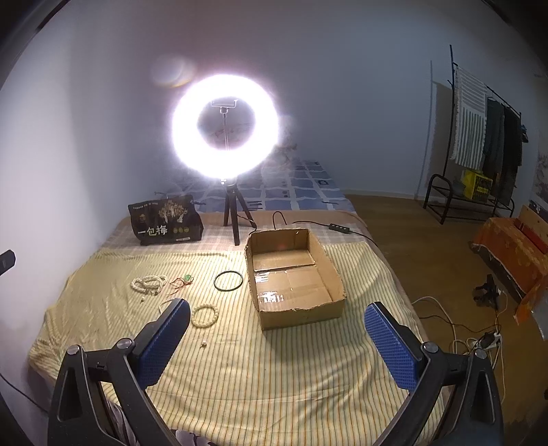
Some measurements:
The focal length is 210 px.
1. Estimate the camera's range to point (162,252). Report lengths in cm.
58.2 centimetres
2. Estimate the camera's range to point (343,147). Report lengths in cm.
169.6 centimetres
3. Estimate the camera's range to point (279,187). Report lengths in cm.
110.3 centimetres
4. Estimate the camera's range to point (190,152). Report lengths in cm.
51.5 centimetres
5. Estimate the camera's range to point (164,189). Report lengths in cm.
110.6 centimetres
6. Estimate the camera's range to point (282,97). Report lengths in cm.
147.2 centimetres
